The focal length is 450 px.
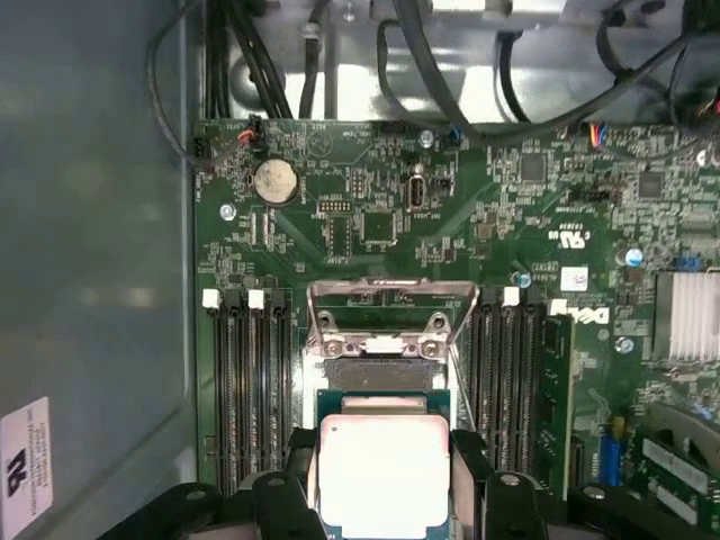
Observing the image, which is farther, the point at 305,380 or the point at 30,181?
the point at 305,380

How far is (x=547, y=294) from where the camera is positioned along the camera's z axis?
0.219 m

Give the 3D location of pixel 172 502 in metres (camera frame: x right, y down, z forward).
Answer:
(-0.041, 0.050, 0.097)

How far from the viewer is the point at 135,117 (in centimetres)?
16.2

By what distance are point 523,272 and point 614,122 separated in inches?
3.67

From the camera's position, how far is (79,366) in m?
0.131

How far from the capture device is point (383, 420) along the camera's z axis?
5.61 inches

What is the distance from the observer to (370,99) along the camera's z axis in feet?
0.745

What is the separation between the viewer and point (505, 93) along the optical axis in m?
0.219

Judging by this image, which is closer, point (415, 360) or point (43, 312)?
point (43, 312)

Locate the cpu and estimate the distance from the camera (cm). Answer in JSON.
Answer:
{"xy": [385, 474], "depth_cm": 14.2}

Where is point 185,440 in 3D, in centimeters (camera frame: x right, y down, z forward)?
(-8.4, 7.9, 21.2)

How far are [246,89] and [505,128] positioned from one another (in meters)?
0.131

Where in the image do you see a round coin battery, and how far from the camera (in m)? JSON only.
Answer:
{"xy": [272, 181], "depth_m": 0.209}

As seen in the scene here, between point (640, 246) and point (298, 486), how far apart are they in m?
0.204

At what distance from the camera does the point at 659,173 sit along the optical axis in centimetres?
21.7

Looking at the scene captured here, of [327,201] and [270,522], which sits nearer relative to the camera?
[270,522]

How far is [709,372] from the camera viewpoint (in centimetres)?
22.4

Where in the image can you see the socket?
(383, 372)

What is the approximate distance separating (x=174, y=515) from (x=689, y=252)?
9.75 inches
